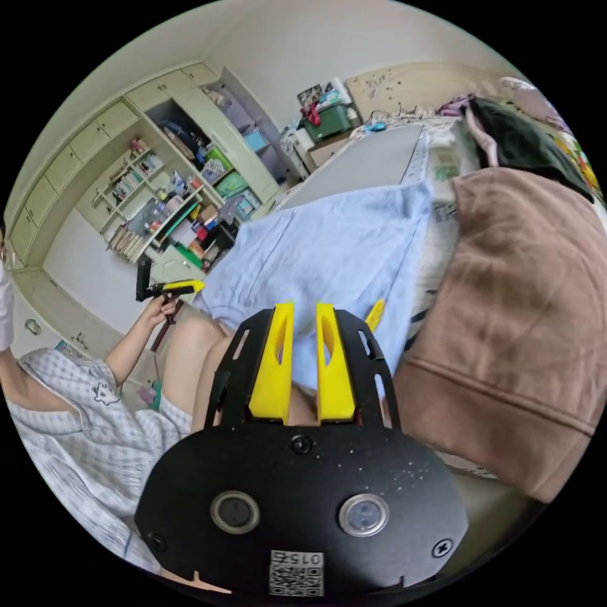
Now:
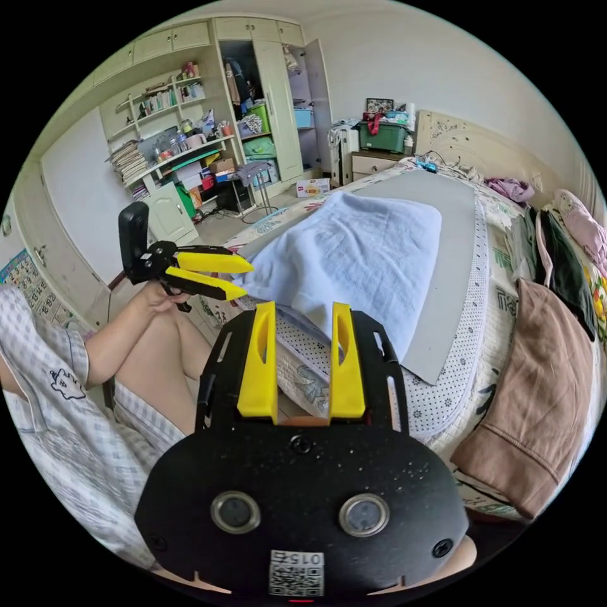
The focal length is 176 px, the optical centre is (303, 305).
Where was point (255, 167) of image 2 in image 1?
[232, 204]
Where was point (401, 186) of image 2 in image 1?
[341, 163]
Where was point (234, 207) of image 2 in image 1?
[232, 243]
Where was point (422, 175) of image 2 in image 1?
[371, 138]
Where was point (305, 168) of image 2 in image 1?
[279, 183]
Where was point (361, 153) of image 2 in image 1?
[317, 146]
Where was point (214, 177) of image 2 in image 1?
[204, 226]
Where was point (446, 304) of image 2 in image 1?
[351, 249]
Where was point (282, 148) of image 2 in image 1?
[251, 176]
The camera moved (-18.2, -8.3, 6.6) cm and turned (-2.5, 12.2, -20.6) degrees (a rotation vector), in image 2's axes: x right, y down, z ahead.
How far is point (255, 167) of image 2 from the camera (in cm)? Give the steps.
In image 1: (232, 204)
Lens distortion: too large to triangulate
Estimated depth ≈ 134.0 cm
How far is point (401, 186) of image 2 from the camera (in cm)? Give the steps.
In image 1: (341, 163)
Lens distortion: too large to triangulate
Estimated depth ≈ 64.6 cm
